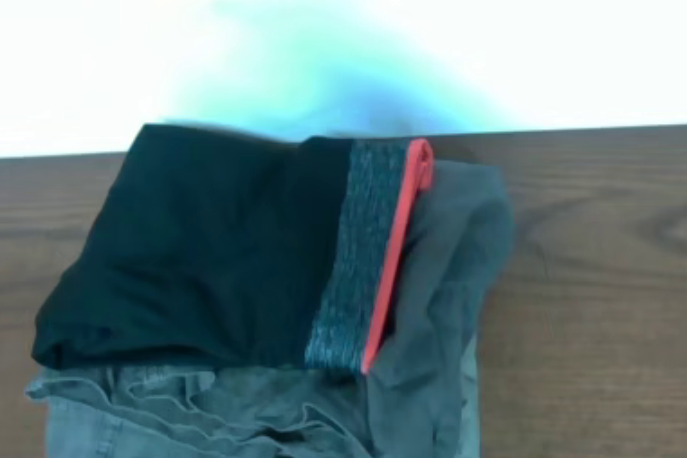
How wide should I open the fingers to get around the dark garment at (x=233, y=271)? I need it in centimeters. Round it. Approx. 20 centimeters.
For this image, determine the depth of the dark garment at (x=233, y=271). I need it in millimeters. Approx. 388 millimeters.
